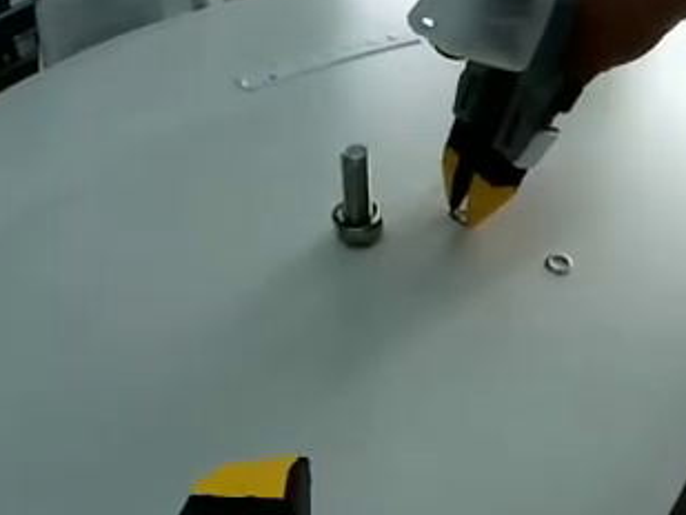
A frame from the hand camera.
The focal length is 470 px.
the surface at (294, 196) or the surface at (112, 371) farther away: The surface at (294, 196).
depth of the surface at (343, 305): 11.3 inches.
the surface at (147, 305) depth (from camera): 11.9 inches.
